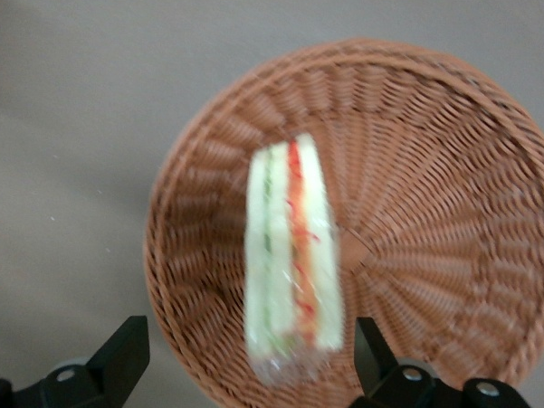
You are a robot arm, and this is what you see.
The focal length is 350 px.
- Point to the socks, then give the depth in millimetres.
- I don't see the socks anywhere in the frame.
- Point to the sandwich, then give the depth in millimetres.
- (x=289, y=251), 195 millimeters
